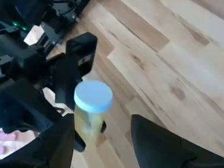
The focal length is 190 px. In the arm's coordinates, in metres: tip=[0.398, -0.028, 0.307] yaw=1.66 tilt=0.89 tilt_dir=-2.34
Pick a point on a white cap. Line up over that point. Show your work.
White cap: pixel (94, 94)
Spot straight below the gripper: (203, 138)
Error right in the image ≈ -0.014 m
Error up in the image ≈ 0.021 m
Image right, in the arm's axes = (cos(yaw), sin(yaw)) = (cos(1.66), sin(1.66)) = (-0.089, 0.996)
Image up, in the arm's axes = (-sin(yaw), cos(yaw)) = (-0.996, -0.089)
Move = error right × image right + error up × image up = -0.014 × (-0.089, 0.996) + 0.021 × (-0.996, -0.089) = (-0.020, -0.016) m
Goal = tip + move = (0.398, -0.028) + (-0.020, -0.016) = (0.378, -0.044) m
Length of the move = √((-0.020)² + (-0.016)²) = 0.026 m
Lined up to begin with (within 0.02 m)? 0.026 ≥ 0.02, so no
